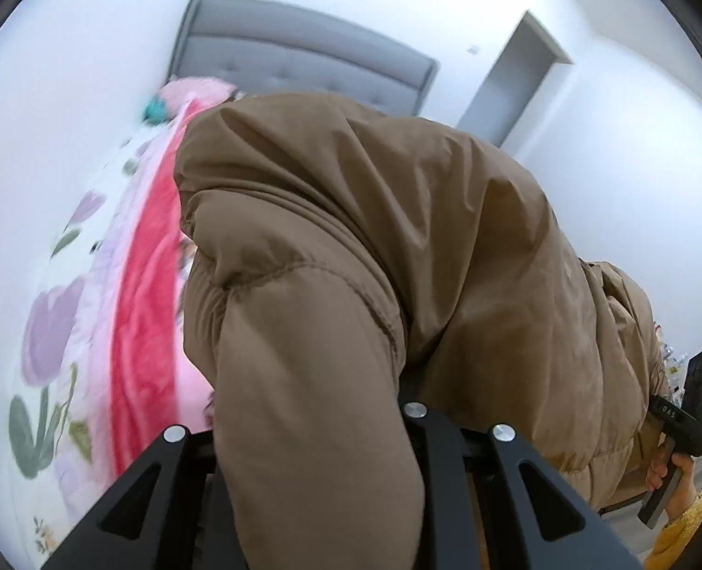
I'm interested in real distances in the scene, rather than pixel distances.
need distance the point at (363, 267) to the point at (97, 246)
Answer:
Looks like 0.734 m.
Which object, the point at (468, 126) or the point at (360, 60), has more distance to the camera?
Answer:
The point at (468, 126), it's more distant.
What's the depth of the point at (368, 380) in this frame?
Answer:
Close to 0.067 m.
